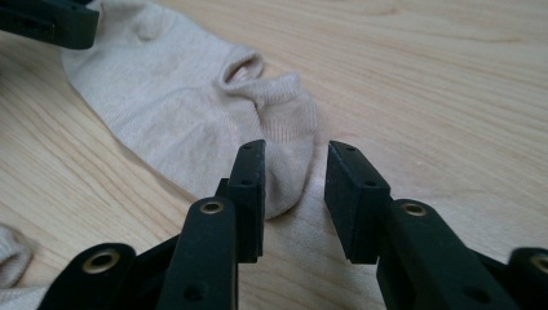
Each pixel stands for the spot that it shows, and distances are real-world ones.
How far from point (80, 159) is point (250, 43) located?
0.361 feet

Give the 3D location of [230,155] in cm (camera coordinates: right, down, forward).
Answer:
(-1.7, 0.0, 11.0)

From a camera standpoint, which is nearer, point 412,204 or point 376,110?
point 412,204

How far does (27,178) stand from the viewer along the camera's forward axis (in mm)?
135

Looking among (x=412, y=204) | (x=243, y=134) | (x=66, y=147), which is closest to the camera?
(x=412, y=204)

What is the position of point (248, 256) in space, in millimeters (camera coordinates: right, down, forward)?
(-7, 28, 77)

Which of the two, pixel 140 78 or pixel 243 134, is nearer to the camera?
pixel 243 134

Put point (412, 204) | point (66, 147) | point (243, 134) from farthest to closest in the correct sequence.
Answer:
point (66, 147)
point (243, 134)
point (412, 204)

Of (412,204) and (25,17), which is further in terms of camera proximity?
(25,17)

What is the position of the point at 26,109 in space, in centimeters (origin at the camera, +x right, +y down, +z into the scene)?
(-14.1, -2.7, 15.9)

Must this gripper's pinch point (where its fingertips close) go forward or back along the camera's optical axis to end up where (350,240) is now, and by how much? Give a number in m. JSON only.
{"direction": "back", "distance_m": 0.035}

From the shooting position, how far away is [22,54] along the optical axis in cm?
18.5

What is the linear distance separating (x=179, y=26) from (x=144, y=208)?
11.3 centimetres

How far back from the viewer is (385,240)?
0.234 ft

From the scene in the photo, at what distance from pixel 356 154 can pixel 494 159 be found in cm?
6.9

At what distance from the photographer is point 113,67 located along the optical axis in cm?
16.2

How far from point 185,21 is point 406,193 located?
15.8 cm

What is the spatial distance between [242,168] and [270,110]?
48mm

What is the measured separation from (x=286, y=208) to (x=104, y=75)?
0.439 ft

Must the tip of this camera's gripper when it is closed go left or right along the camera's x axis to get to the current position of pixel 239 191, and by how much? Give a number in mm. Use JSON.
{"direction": "left", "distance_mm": 18}

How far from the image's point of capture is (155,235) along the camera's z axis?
0.11 meters

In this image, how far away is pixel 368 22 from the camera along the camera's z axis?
0.539ft

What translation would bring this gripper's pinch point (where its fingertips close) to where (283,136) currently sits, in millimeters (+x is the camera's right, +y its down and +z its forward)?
(-5, -16, 2)

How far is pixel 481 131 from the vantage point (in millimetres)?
121

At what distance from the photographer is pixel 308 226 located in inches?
4.26

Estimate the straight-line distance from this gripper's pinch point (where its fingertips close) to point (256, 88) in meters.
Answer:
0.04

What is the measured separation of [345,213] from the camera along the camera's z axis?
0.08 meters
